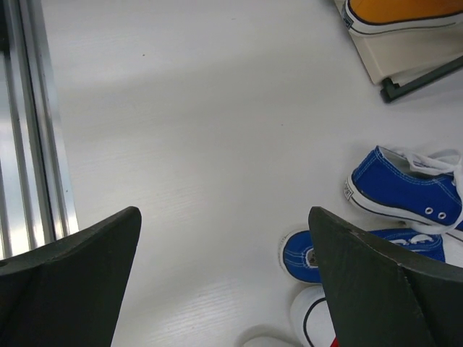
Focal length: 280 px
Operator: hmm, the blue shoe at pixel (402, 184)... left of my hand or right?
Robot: That's right.
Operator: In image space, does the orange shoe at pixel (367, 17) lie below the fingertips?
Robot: No.
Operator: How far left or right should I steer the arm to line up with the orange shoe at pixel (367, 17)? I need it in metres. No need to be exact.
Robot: From here, 0.19 metres right.
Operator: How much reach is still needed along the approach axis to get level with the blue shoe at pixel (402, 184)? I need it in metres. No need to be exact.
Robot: 0.12 metres or so.
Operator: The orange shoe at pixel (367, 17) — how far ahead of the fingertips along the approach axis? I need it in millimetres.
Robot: About 331 millimetres.
